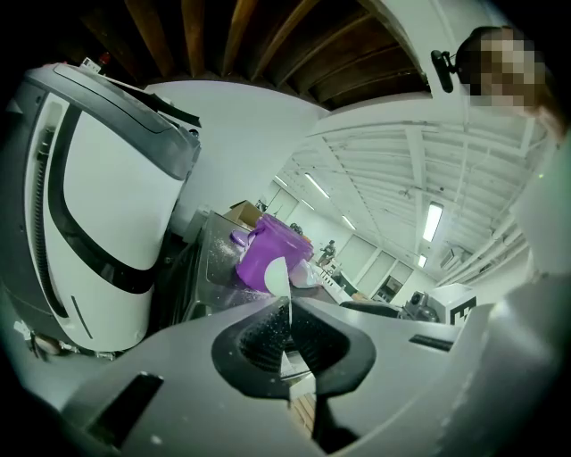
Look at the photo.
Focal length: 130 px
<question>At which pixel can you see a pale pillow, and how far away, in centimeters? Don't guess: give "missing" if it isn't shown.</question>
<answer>missing</answer>
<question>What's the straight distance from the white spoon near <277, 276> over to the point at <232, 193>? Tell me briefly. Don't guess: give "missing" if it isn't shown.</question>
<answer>Looks like 157 cm.</answer>
